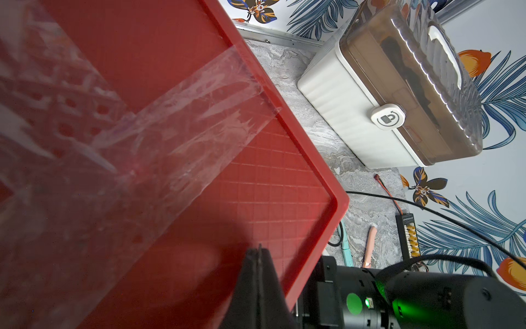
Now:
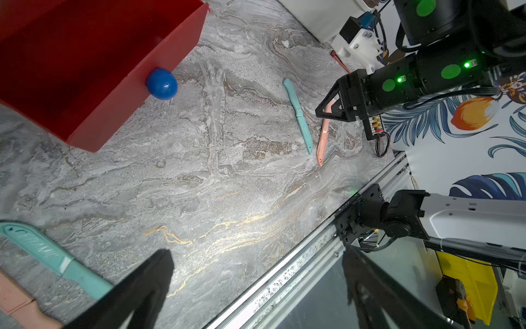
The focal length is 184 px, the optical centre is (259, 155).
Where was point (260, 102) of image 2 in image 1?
hidden
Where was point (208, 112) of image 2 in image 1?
hidden
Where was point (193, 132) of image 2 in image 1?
hidden
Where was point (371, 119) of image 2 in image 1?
[409, 246]
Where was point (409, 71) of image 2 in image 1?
moved
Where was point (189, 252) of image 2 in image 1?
out of view
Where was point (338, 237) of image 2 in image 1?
out of view
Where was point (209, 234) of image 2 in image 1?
out of view
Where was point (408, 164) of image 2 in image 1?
hidden
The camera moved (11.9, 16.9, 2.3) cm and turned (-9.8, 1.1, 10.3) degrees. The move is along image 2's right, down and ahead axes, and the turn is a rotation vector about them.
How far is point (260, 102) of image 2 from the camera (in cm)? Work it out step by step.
Match in image 1: hidden, so can't triangulate
Estimated depth ≈ 38.3 cm
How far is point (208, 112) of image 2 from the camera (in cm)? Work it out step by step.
Match in image 1: hidden, so can't triangulate
Estimated depth ≈ 33.0 cm
